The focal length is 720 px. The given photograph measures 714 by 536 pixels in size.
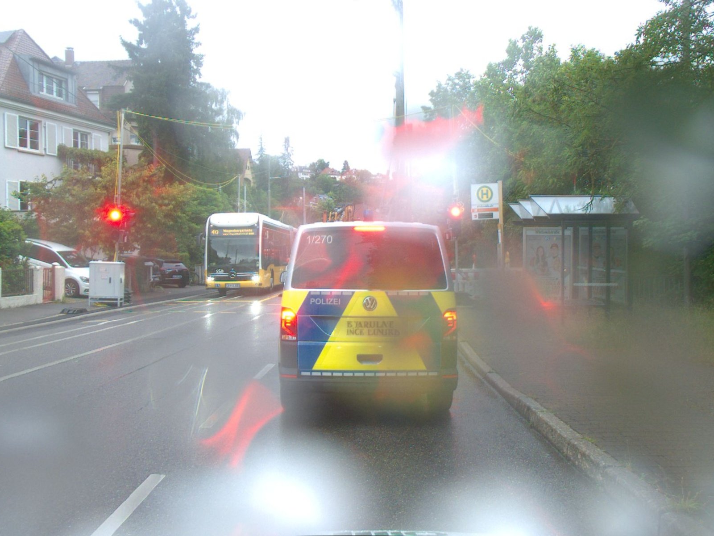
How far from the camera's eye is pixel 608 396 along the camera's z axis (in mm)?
7790

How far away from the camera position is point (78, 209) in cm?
2861

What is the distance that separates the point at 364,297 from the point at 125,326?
10894mm

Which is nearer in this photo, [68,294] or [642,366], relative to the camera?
[642,366]

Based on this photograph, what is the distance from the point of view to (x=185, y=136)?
4497cm

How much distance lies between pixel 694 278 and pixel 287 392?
16.1 metres

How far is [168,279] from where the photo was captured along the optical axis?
3610cm

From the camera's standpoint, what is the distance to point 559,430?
20.9ft

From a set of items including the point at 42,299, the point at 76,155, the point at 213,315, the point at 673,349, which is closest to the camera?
the point at 673,349

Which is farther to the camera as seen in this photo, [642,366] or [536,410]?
[642,366]

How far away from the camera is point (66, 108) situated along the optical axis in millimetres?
37901

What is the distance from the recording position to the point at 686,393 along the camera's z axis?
26.6 ft

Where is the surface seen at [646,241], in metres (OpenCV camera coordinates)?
(7.59, -0.66, 18.91)

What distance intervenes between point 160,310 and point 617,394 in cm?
1658

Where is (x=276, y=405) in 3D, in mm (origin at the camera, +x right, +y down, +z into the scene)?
(-810, 1329, 7305)

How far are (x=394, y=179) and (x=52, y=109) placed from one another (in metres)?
28.3

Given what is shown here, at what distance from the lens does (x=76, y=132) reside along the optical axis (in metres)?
39.0

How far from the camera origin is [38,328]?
16.1 meters

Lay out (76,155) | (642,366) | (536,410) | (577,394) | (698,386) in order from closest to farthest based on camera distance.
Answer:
(536,410), (577,394), (698,386), (642,366), (76,155)

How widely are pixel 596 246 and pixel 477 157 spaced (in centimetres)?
1765

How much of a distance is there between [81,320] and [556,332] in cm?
1190

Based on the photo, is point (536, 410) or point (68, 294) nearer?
point (536, 410)

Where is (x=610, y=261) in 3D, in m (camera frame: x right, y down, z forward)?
(6.65, -0.16, 18.93)
